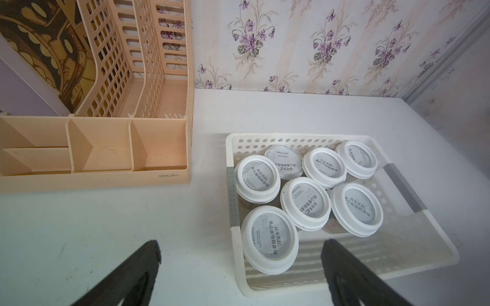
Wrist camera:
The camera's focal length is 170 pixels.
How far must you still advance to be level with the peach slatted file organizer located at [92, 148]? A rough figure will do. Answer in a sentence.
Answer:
Depth-wise, along the approach, the peach slatted file organizer located at [92, 148] lies in front of the fingers by 8 inches.
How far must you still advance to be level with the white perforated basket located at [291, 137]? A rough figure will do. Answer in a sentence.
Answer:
Depth-wise, along the approach, the white perforated basket located at [291, 137] lies in front of the fingers by 9 inches.
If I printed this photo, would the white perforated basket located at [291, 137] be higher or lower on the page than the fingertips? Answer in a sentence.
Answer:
The white perforated basket located at [291, 137] is higher in the photo.
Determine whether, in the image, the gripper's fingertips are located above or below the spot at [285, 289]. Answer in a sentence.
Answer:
In the image, the gripper's fingertips are above the spot at [285, 289].
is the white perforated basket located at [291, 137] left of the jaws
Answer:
No
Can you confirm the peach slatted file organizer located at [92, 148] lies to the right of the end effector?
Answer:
No
